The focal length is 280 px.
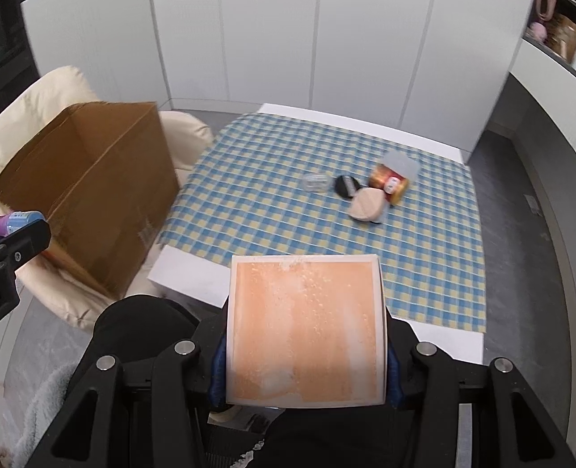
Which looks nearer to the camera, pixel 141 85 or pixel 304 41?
pixel 304 41

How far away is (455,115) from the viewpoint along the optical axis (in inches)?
41.72

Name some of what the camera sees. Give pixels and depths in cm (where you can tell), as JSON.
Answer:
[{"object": "white table", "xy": [194, 273], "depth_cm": 40.2}, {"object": "orange pack", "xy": [390, 182], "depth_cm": 44.8}, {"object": "black compact", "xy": [346, 186], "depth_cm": 48.4}, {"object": "clear jar", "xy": [317, 183]}, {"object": "flat orange box", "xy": [306, 332], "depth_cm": 7.9}, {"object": "checked cloth", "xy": [301, 229], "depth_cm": 45.1}]

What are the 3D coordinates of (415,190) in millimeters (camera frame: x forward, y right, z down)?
(505, 253, -86)

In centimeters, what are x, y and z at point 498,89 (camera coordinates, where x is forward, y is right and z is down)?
(85.4, 95.1, -65.4)

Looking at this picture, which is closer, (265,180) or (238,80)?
(265,180)

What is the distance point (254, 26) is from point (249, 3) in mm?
119

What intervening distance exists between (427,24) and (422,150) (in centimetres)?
71.8

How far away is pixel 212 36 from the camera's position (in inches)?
42.24

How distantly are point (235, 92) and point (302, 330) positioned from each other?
1502mm

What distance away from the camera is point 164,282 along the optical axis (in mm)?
394

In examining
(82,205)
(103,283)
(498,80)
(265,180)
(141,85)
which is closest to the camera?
(82,205)

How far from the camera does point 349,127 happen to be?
621mm

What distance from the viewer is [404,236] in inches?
17.40

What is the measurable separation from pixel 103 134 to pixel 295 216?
44.5cm

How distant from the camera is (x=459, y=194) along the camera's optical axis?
502 millimetres

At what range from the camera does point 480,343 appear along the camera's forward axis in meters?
0.33

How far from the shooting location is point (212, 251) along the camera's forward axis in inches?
16.72
